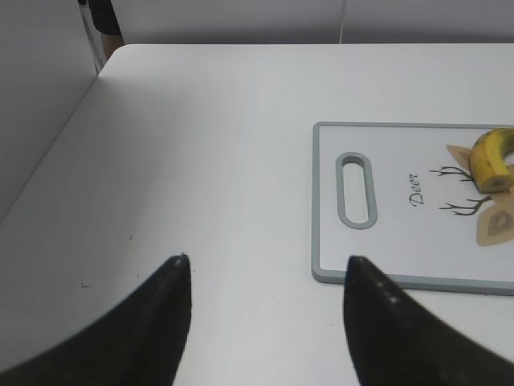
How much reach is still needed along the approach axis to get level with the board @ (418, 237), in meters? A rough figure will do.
Looks like 0.25 meters.
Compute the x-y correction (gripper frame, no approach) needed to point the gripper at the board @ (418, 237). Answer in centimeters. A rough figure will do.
The gripper should go 16 centimeters to the right and 12 centimeters down.
